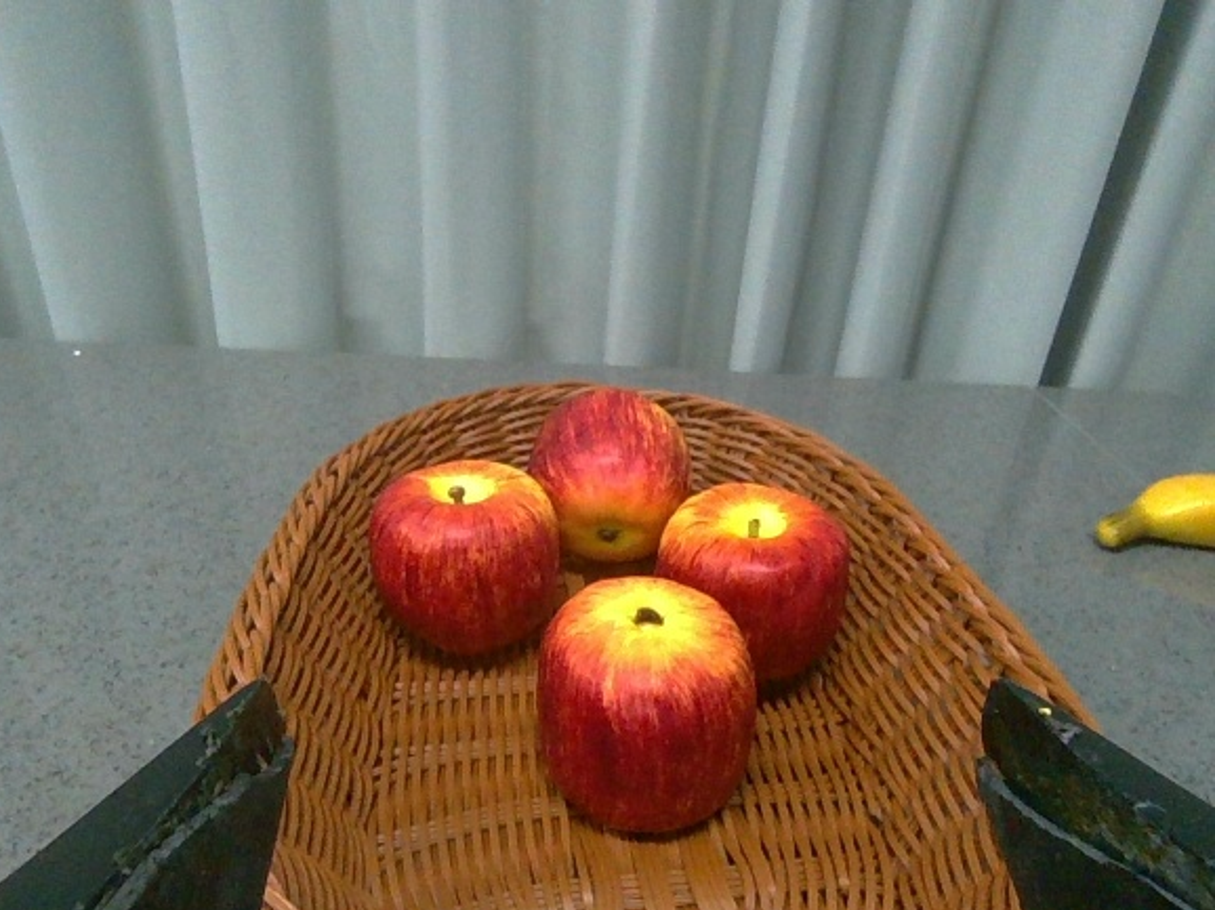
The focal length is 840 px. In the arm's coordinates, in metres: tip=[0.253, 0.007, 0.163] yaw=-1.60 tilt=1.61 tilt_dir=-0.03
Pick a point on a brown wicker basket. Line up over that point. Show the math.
Brown wicker basket: at (345, 629)
Where the gripper would land: below the picture
Gap right in the picture ~ -0.076 m
Gap up in the picture ~ 0.171 m
Picture right, in the arm's axes = (cos(yaw), sin(yaw)) = (cos(-1.60), sin(-1.60)) = (-0.029, -1.000)
Picture up, in the arm's axes = (-sin(yaw), cos(yaw)) = (1.000, -0.029)
Move = gap right * picture right + gap up * picture up = -0.076 * (-0.029, -1.000) + 0.171 * (1.000, -0.029) = (0.173, 0.071) m
Goal = tip + move = (0.253, 0.007) + (0.173, 0.071) = (0.426, 0.078) m
Length of the move = sqrt(0.173**2 + 0.071**2) = 0.187 m
Already lined up (within 0.02 m)? 0.187 >= 0.02, so no
